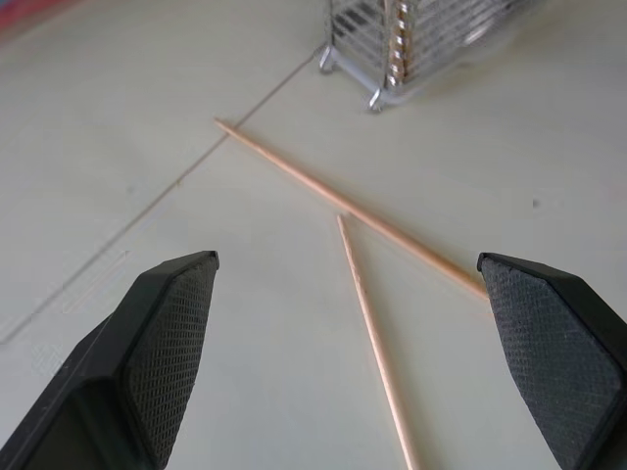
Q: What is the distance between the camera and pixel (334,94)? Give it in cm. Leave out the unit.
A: 28.8
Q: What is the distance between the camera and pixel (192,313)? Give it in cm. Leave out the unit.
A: 8.4
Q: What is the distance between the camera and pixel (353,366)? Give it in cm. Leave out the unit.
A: 20.3
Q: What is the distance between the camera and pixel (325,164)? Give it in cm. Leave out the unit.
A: 26.1
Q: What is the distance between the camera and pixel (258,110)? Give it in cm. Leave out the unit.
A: 28.8
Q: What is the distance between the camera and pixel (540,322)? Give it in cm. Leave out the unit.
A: 7.6
